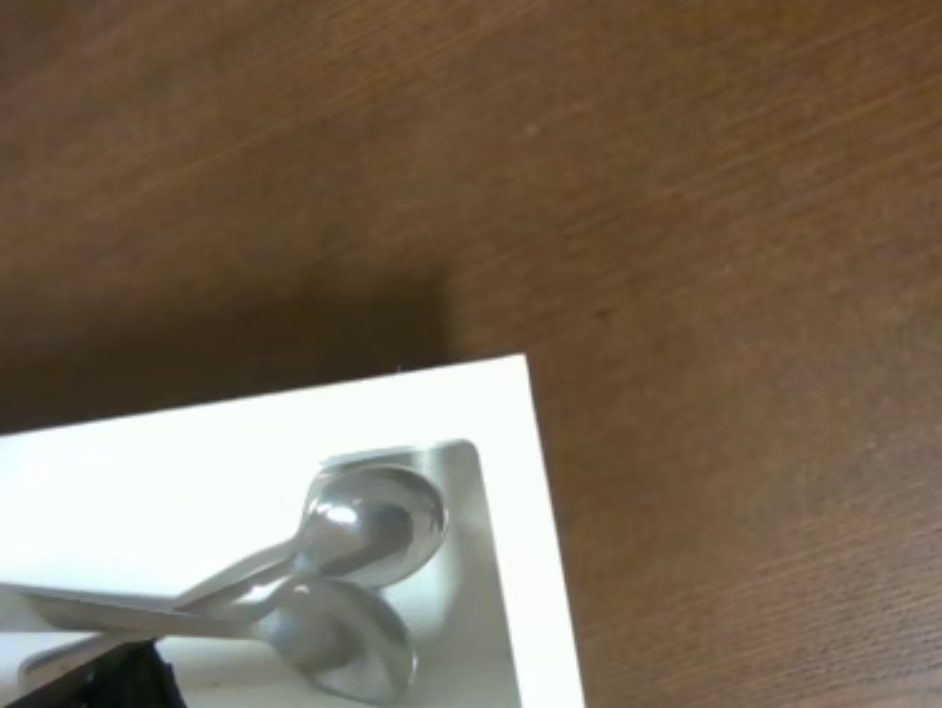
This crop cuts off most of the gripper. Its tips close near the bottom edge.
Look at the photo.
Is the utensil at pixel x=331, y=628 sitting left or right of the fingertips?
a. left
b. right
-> a
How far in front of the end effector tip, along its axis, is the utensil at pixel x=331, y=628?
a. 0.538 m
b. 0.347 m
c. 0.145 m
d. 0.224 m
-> c
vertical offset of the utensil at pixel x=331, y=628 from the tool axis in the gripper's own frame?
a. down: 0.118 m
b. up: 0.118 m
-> a
